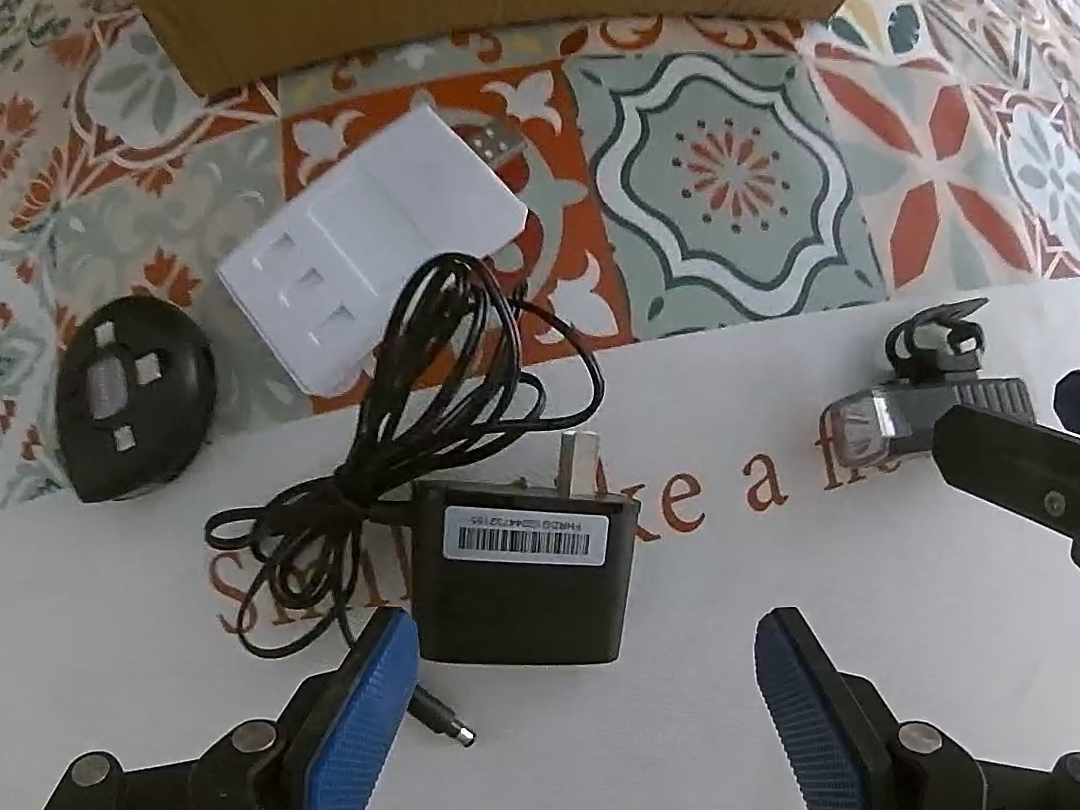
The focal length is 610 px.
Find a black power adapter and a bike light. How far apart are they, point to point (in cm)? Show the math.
Black power adapter: pixel (520, 582), depth: about 13.6 cm
Bike light: pixel (923, 402), depth: about 15.5 cm
Difference in the image plane: about 11.9 cm
Depth difference = 15.5 - 13.6 = 1.9 cm
Straight-line distance = sqrt(difference in the image plane^2 + depth difference^2) = sqrt(11.9^2 + 1.9^2) = 12.1 cm
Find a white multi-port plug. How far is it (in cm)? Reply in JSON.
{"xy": [375, 252], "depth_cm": 14.4}
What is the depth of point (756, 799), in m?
0.175
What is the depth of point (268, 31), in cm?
12.8
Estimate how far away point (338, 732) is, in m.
0.077
